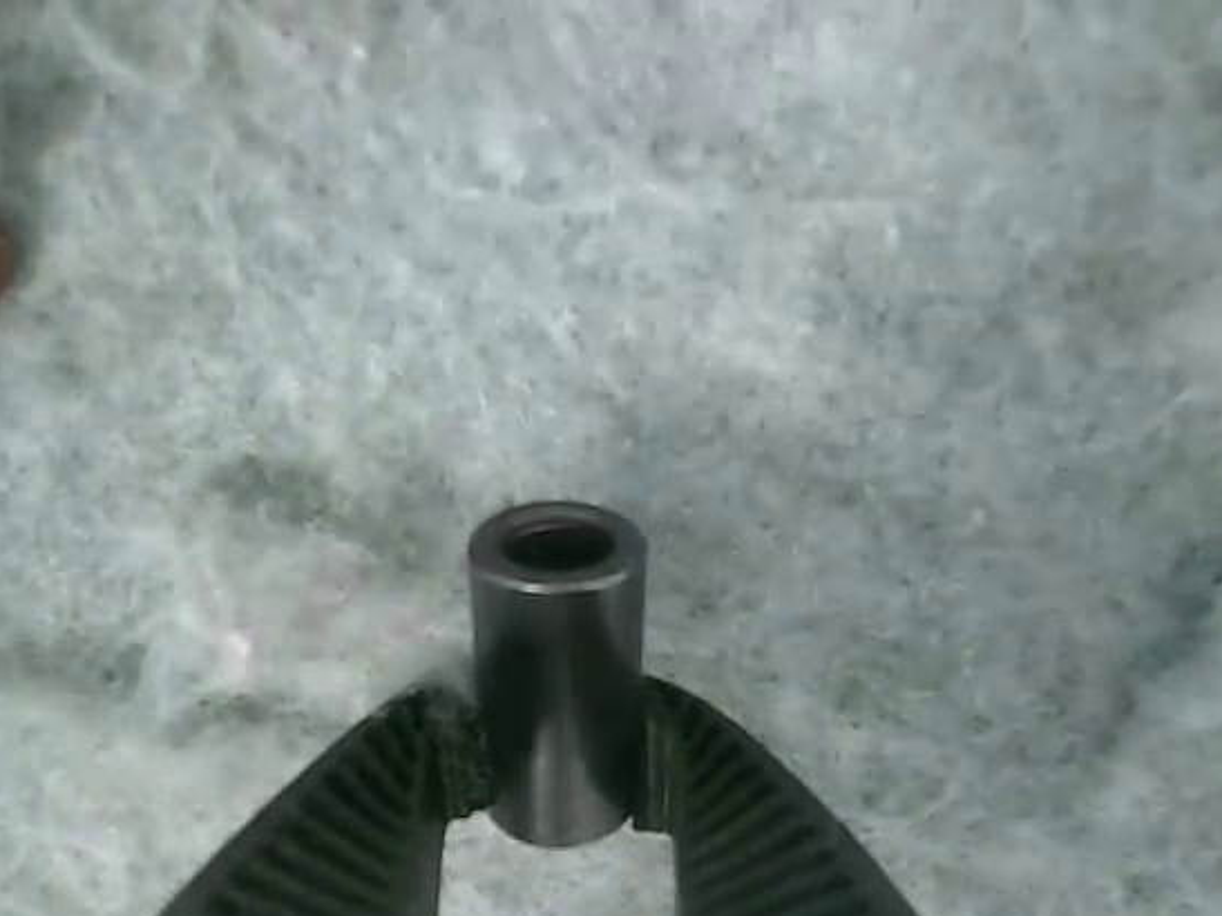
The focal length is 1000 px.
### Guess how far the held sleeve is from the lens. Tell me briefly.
10.4 centimeters from the camera.

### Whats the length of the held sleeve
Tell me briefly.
4.0 centimeters or so.

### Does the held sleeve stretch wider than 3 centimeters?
no

